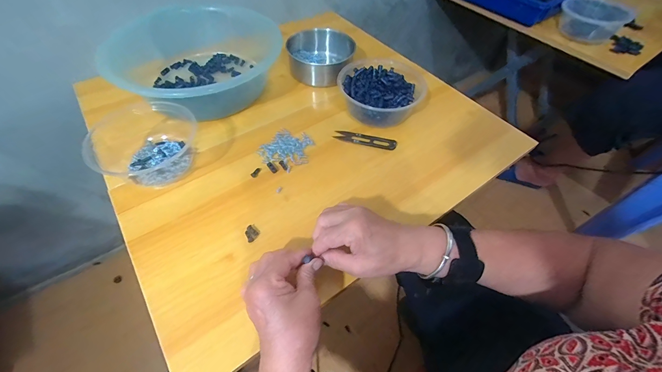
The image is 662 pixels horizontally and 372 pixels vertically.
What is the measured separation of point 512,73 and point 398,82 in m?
0.66

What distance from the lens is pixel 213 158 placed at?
16.82 inches

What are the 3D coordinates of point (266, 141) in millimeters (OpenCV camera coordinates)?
(-101, -69, 450)

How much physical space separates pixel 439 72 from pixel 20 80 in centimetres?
113.8

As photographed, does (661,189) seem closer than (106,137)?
No

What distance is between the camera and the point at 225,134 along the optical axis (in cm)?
46.3

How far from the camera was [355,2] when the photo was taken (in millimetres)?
726

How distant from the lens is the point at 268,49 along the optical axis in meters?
0.53

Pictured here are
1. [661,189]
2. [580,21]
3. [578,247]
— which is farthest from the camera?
[661,189]

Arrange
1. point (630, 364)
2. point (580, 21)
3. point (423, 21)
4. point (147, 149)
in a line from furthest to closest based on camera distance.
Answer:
point (423, 21)
point (580, 21)
point (147, 149)
point (630, 364)

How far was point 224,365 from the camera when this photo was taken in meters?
0.28

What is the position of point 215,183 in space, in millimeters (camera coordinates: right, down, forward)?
(-162, -4, 405)

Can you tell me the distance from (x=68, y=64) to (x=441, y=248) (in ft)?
2.22

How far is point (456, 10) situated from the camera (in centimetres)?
84.6

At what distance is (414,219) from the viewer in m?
0.38

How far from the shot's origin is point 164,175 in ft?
1.31

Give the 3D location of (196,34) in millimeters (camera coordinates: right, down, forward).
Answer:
(-264, -296, 565)

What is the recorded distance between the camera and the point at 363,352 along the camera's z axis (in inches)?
27.96

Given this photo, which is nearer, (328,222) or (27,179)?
(328,222)

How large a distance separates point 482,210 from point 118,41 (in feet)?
3.33

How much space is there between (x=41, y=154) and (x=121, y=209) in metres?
0.36

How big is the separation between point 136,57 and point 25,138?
0.25 m

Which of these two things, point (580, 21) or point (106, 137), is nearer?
point (106, 137)
